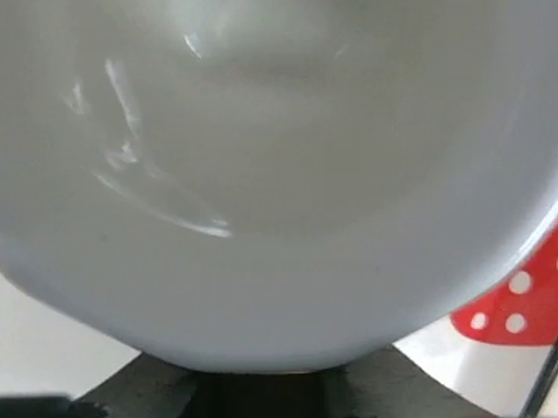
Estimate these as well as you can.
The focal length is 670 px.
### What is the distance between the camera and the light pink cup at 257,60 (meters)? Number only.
0.122

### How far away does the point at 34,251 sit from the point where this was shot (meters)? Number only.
0.082

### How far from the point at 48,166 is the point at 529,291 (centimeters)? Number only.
16.2

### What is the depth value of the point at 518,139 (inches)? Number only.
3.3

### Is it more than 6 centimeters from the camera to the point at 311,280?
yep

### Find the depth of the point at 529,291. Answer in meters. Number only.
0.203

